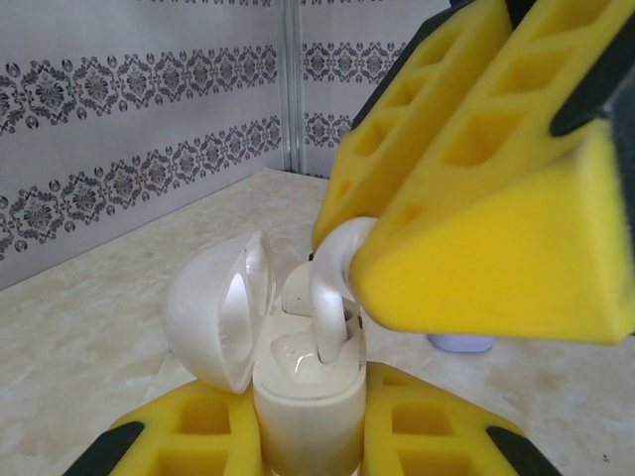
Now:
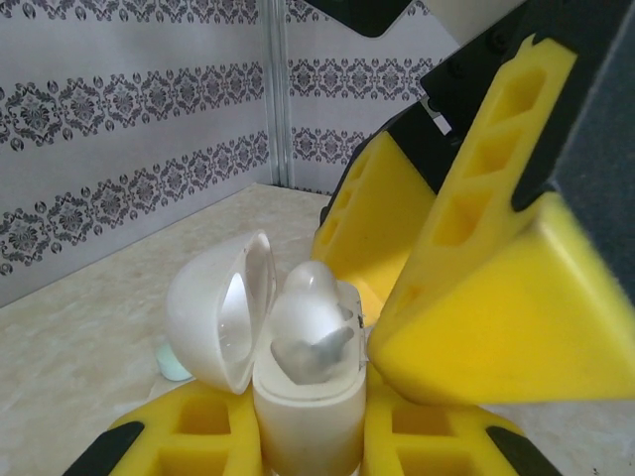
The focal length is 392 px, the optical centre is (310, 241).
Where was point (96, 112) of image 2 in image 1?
[110, 92]
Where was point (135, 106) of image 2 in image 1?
[148, 87]
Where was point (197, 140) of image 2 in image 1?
[210, 123]
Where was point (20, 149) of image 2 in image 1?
[35, 127]
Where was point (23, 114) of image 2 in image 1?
[38, 92]
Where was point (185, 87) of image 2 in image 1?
[198, 69]
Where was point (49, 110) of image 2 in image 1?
[63, 89]
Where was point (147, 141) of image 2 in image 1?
[160, 122]
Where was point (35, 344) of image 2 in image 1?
[48, 319]
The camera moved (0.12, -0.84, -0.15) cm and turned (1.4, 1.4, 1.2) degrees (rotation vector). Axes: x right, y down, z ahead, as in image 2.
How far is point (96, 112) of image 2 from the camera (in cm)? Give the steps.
Same point in image 1: (110, 92)
Lens distortion: small
Without the rotation = (110, 92) rotated by (-1.4, -1.4, -1.2) degrees = (97, 105)
Shift in y = 105 − 112 = -7 px, too small to triangulate
Estimated depth ≈ 51.3 cm
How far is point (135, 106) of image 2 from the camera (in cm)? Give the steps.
Same point in image 1: (148, 87)
Lens distortion: small
Without the rotation = (148, 87) rotated by (-1.4, -1.4, -1.2) degrees = (135, 100)
Shift in y = 100 − 106 = -6 px, too small to triangulate
Estimated depth ≈ 55.9 cm
